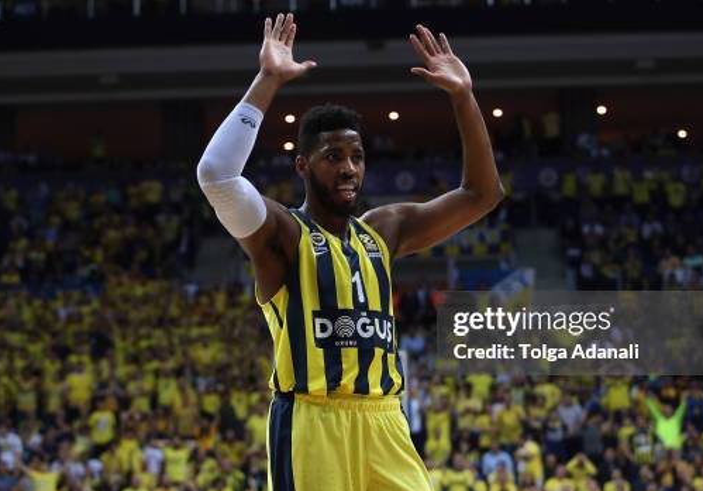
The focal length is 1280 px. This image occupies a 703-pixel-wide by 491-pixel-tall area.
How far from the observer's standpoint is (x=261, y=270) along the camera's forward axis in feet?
15.0

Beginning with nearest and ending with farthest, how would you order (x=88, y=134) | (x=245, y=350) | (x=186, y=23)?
(x=245, y=350) < (x=186, y=23) < (x=88, y=134)

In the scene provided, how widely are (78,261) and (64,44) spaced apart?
4.62 meters

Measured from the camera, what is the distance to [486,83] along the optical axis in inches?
1131

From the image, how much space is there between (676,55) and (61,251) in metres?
13.2

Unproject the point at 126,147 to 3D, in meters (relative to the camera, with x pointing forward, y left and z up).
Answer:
(31.64, 5.55, 2.41)

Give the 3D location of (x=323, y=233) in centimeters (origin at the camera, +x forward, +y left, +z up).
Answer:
(470, 10, 4)

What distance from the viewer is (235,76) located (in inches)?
1095

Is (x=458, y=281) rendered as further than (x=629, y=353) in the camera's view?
Yes

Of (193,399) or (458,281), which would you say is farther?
(458,281)

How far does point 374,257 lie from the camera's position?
4742mm

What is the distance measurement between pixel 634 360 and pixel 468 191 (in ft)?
42.7

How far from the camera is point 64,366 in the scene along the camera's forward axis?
1886cm

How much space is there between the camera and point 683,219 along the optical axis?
75.7 feet

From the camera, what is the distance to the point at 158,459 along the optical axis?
15.8 m

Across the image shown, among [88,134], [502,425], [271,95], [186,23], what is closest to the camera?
[271,95]

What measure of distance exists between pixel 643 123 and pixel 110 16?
1223cm

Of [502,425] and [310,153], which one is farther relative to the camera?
[502,425]

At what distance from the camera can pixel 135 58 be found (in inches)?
1067

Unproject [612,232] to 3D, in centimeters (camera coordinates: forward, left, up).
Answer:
(2280, -463, 24)

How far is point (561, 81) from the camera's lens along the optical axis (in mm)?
28171

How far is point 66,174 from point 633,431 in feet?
46.1

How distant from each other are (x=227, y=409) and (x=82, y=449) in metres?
2.08
